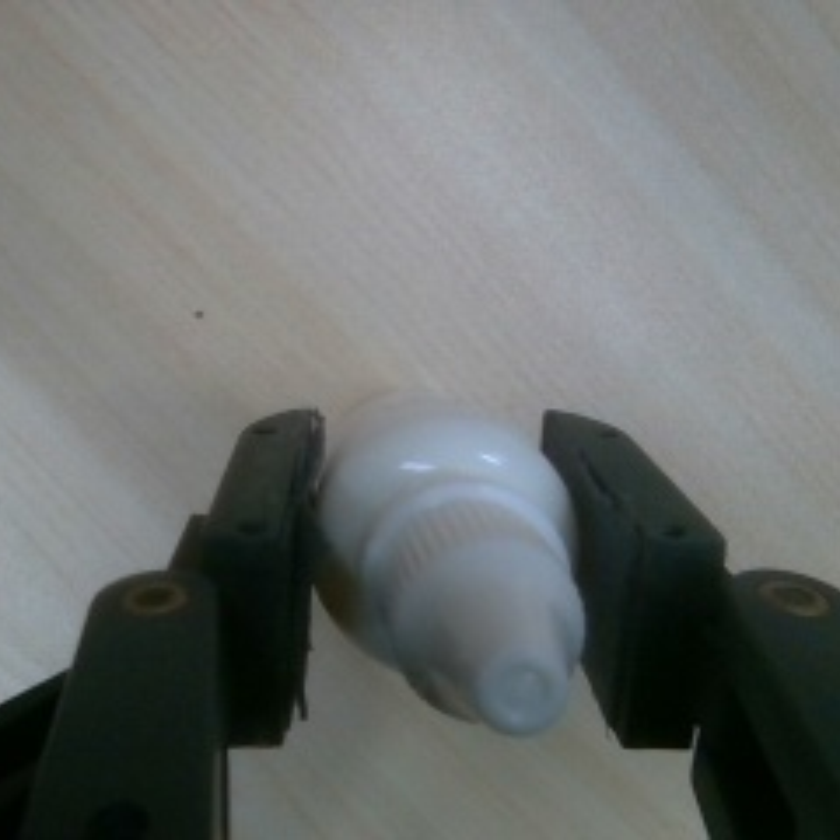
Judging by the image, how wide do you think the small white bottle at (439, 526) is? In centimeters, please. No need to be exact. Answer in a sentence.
The real width of the small white bottle at (439, 526) is roughly 3 cm.
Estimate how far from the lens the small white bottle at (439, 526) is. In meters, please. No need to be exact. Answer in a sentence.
Along the camera's viewing axis, the small white bottle at (439, 526) is 0.08 m out.
